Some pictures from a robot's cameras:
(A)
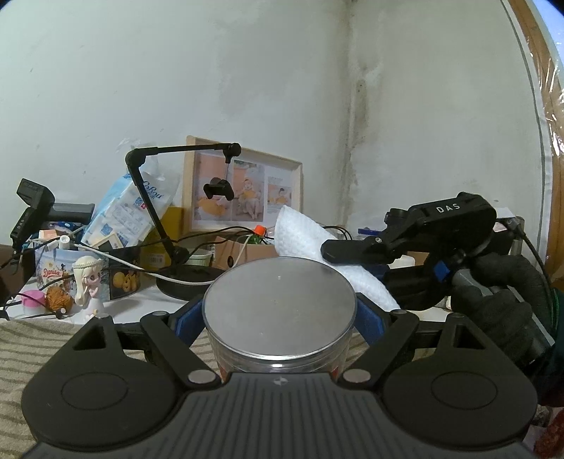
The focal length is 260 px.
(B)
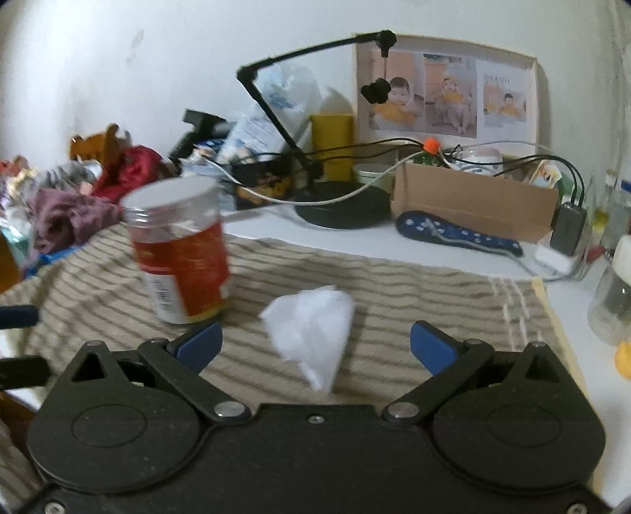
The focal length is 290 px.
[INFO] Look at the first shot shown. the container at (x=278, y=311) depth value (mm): 112
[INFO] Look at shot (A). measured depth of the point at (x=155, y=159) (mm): 418
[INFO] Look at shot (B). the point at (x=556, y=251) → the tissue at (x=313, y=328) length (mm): 348
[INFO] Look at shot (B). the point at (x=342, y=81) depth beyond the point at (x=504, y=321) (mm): 299
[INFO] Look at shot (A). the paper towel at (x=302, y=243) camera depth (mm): 176
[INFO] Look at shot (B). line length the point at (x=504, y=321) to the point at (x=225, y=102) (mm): 728
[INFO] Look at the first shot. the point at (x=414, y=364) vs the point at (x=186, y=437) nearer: point at (x=186, y=437)
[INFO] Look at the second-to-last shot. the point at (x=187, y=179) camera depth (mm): 573
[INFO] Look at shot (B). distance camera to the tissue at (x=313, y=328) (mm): 224
